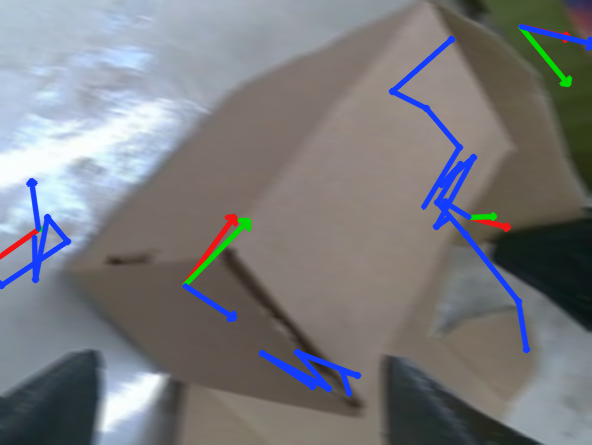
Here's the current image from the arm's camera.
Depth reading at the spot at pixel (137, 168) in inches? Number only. 10.0
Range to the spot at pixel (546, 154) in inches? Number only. 9.7
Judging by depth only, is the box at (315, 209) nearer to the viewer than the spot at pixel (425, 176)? Yes
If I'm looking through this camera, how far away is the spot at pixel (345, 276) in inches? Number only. 6.6
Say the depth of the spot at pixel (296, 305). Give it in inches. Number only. 6.2
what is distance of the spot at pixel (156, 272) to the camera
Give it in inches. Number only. 7.0
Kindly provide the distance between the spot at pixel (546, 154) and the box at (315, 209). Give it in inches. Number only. 4.7
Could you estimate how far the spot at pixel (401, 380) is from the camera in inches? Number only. 4.9
